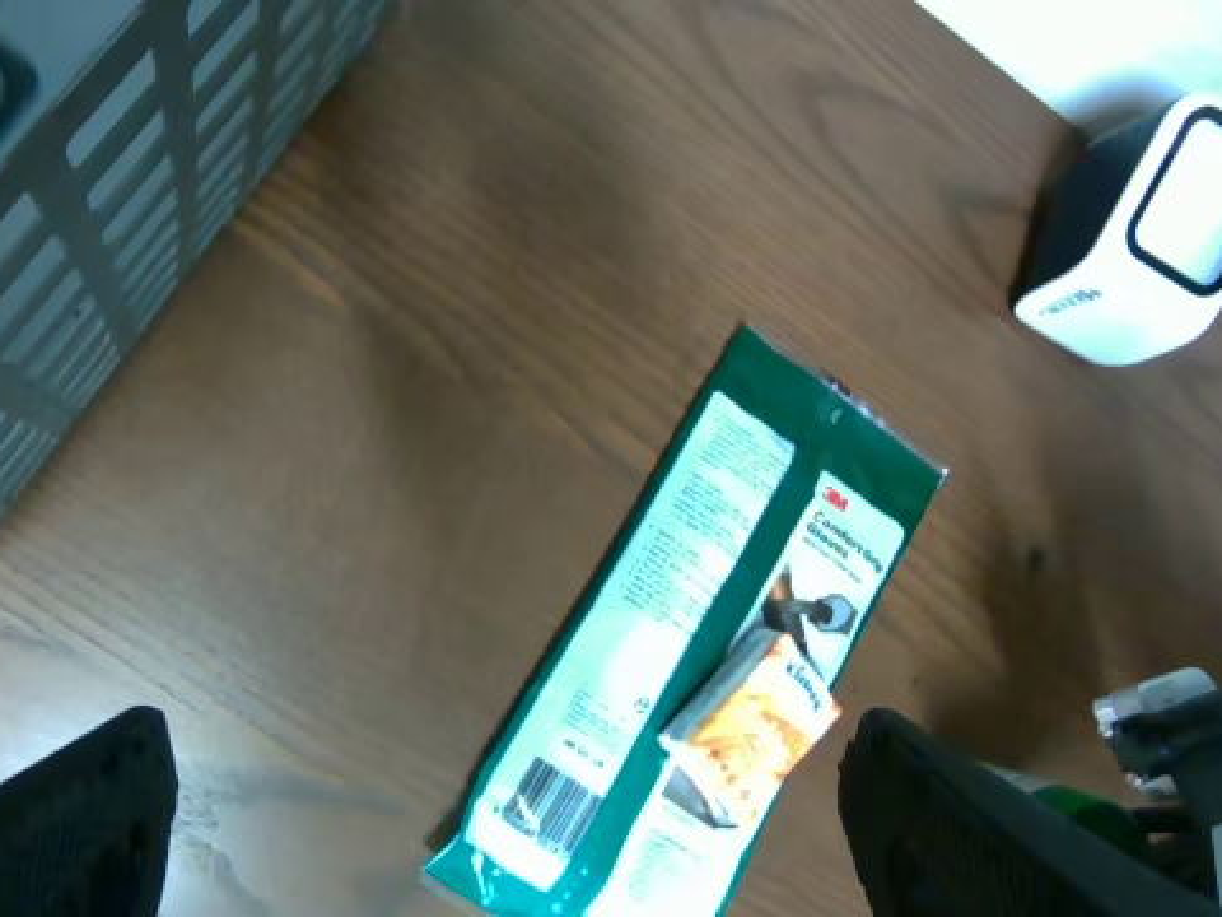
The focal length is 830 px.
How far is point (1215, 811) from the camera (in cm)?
29.9
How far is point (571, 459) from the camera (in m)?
0.397
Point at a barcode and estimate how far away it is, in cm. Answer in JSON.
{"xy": [548, 811], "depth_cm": 36.0}
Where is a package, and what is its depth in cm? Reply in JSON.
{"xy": [757, 546], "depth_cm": 40.5}
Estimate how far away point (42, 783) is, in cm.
7.2
